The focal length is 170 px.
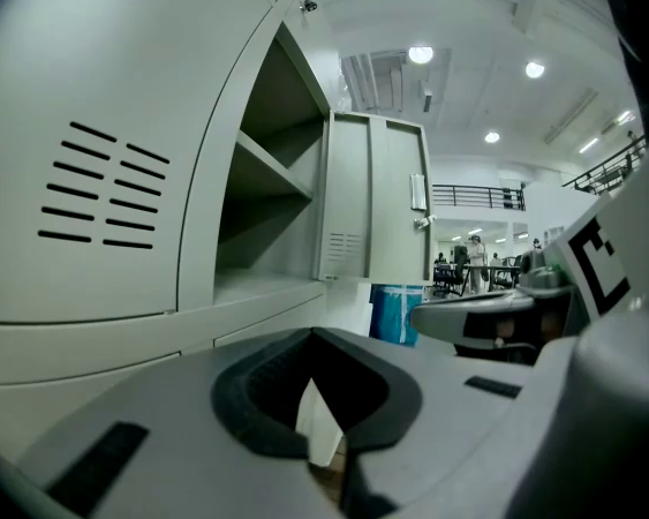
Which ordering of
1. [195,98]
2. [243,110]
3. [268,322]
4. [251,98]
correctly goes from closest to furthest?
[195,98], [243,110], [268,322], [251,98]

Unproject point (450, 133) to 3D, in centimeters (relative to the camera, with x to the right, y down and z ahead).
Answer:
(378.4, -358.2, 378.2)

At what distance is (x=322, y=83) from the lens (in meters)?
0.284

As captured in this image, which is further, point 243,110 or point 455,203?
point 455,203

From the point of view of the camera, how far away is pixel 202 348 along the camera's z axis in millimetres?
113

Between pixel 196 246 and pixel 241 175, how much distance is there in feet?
0.822

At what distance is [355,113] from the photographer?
35.4 cm

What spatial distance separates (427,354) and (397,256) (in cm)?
32.4

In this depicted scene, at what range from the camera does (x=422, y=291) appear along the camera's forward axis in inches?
55.80

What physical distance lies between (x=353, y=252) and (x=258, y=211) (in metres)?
0.300

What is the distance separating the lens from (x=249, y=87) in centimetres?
12.0

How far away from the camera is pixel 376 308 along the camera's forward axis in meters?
1.558

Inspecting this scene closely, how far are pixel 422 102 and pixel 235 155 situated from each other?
5.489 meters

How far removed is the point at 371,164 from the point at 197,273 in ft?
1.313

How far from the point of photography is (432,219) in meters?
0.361

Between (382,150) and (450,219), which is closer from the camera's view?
(382,150)

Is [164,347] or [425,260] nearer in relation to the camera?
[164,347]

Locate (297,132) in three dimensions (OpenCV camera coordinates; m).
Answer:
(-0.073, -0.377, 0.432)

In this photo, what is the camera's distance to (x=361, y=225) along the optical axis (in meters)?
0.372

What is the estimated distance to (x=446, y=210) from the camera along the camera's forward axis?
4.654 m

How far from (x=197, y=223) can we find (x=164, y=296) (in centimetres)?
5.7

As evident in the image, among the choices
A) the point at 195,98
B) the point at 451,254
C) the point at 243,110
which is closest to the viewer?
the point at 195,98

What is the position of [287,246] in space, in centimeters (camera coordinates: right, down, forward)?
(-9.5, -3.4, 43.9)
